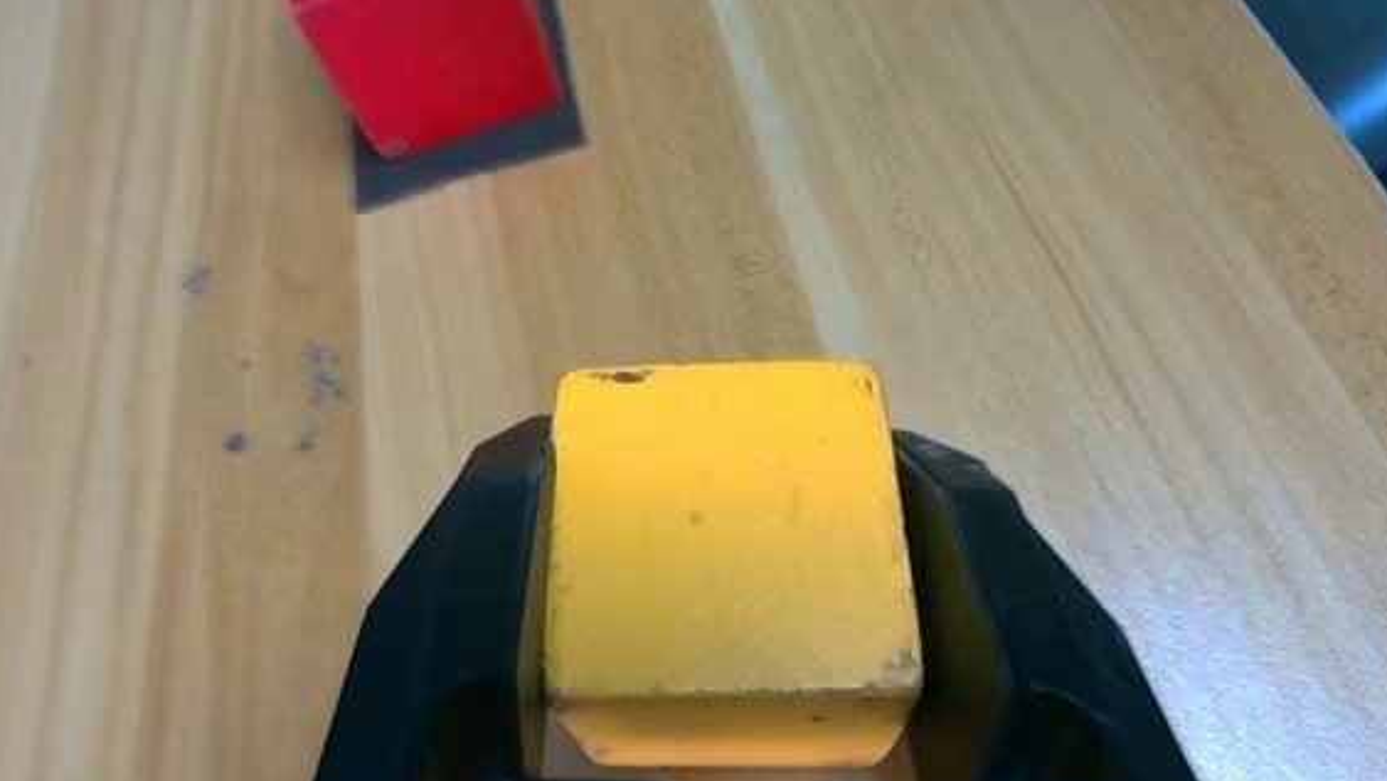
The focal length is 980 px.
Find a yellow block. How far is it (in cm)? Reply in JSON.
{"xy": [730, 582], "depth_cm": 9.3}
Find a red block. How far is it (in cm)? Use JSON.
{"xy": [427, 35], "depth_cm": 17.4}
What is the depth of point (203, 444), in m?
0.17
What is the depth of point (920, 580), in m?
0.10
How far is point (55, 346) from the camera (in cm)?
19.3
